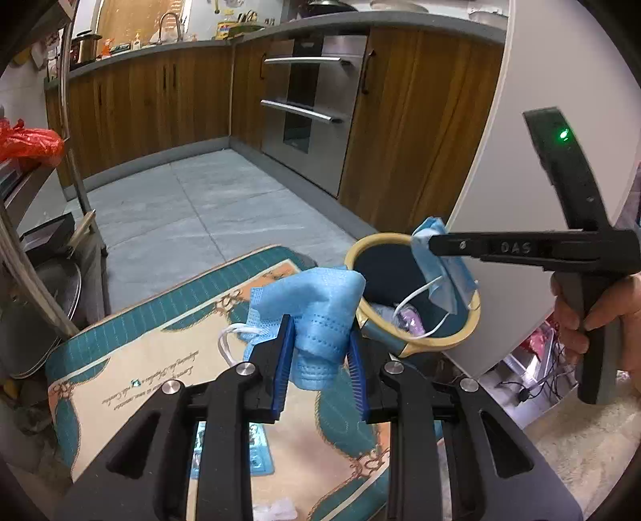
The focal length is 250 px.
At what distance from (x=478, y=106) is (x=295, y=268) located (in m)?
0.532

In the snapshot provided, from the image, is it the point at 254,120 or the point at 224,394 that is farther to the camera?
the point at 254,120

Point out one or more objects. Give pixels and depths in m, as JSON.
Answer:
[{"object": "patterned mat", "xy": [168, 360], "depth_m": 0.262}, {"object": "crumpled blue face mask", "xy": [316, 308], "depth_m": 0.111}, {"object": "bin", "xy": [416, 344], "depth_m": 0.297}]

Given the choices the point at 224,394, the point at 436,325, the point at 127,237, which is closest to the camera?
the point at 224,394

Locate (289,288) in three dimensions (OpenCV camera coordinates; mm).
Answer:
(-14, 13, 125)

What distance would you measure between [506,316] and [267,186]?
3.522ft

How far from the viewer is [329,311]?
107mm

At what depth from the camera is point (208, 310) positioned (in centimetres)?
33.1

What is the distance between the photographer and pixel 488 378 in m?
0.518

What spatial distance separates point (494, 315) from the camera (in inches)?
16.90

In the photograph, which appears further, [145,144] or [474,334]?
[145,144]

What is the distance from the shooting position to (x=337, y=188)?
85.0 cm

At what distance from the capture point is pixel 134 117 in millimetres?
916

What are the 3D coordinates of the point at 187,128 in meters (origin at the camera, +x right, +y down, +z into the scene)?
(-0.802, -0.828, 1.200)

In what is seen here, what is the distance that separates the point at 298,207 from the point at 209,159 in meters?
0.793

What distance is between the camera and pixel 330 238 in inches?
34.56

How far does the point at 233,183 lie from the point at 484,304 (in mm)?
1134

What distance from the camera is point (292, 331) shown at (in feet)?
0.350
